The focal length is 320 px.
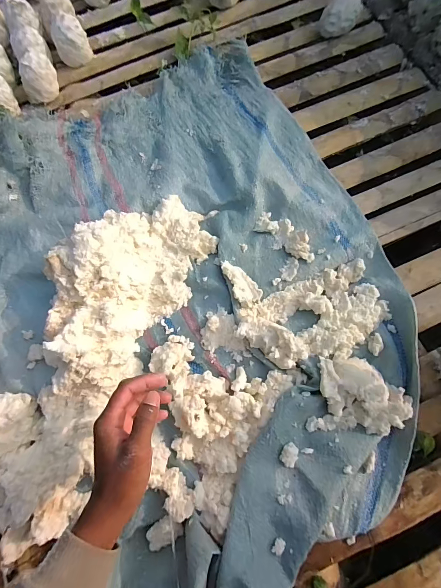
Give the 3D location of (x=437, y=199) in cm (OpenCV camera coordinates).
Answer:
(37.0, -16.1, 54.6)

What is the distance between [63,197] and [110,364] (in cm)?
31.3

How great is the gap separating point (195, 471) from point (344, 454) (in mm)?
204

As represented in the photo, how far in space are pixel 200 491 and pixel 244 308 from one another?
262 millimetres

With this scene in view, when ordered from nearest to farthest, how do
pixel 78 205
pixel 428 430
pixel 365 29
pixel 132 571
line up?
pixel 132 571, pixel 428 430, pixel 78 205, pixel 365 29

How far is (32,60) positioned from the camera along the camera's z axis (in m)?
0.586

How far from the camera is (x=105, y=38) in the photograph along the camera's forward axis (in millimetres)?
688

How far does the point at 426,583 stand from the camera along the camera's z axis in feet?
1.327

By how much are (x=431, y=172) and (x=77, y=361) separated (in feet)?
2.172

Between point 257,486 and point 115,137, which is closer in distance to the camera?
point 257,486

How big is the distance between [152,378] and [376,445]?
32.7 centimetres

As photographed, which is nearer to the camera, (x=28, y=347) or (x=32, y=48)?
(x=28, y=347)

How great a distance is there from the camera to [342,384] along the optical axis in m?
0.441

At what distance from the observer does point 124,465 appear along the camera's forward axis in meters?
0.299

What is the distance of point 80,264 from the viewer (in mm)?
452

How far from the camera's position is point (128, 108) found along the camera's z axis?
1.945ft

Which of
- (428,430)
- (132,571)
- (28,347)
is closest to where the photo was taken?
(132,571)

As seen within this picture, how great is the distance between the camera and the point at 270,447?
433 mm

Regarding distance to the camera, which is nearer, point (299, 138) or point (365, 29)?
point (299, 138)

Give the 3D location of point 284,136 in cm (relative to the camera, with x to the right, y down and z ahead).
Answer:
(11.7, -29.1, 58.7)

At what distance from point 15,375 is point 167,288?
27.3 centimetres

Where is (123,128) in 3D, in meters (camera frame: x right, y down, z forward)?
(-0.183, -0.312, 0.594)

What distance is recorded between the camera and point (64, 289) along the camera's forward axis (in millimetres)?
462
